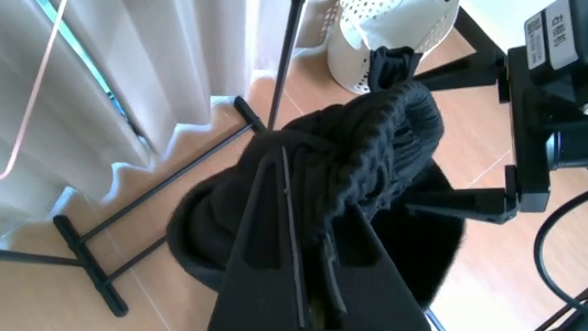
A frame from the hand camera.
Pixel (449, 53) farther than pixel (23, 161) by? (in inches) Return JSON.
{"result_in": 30.2}

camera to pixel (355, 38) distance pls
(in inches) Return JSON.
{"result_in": 46.8}

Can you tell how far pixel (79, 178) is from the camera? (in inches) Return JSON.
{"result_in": 39.9}

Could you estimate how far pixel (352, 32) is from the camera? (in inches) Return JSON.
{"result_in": 46.6}

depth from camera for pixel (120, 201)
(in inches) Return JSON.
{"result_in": 48.4}

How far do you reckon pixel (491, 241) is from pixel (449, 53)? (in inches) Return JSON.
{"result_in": 31.9}

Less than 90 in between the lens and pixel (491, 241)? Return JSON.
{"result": true}

